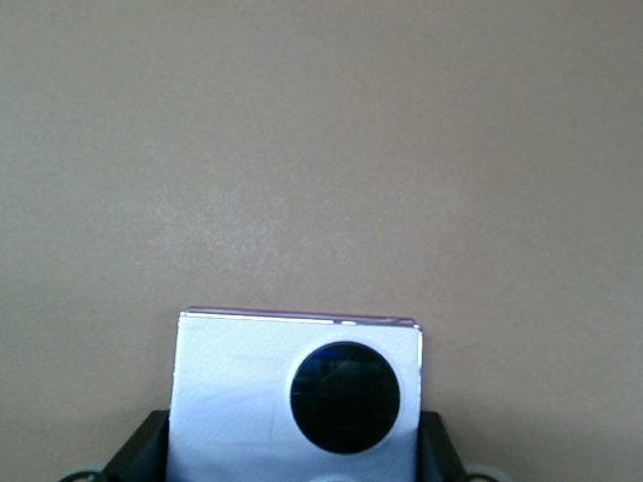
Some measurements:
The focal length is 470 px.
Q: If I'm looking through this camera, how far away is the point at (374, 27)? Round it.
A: 18 centimetres
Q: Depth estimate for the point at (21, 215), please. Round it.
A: 17 centimetres
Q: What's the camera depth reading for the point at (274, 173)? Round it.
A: 17 centimetres
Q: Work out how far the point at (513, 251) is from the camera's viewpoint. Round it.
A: 16 centimetres
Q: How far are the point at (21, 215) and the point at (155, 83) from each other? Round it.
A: 7 centimetres
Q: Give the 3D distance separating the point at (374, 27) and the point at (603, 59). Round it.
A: 9 centimetres
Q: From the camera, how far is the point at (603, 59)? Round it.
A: 18 centimetres
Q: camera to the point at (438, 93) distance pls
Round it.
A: 17 centimetres
